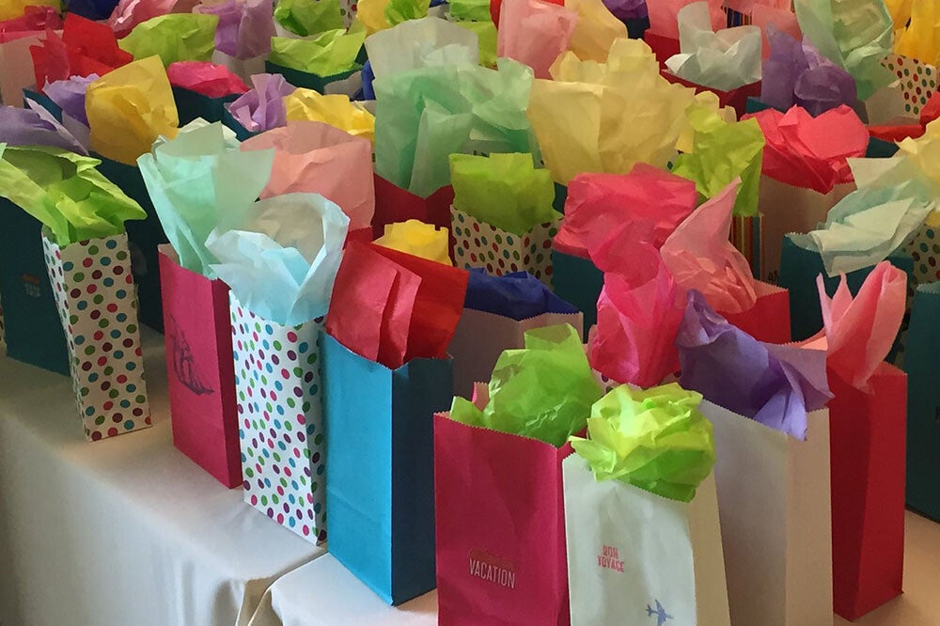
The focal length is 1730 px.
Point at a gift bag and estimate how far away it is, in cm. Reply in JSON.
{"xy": [385, 414], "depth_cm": 152.4}
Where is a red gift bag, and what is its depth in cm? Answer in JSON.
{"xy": [869, 491], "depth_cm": 149.0}
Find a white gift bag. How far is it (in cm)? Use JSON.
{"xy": [493, 342], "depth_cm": 161.9}
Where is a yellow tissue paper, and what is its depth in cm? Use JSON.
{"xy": [131, 110], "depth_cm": 199.8}
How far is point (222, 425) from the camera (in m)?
1.745
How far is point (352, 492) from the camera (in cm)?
159.1
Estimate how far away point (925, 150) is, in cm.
175.0
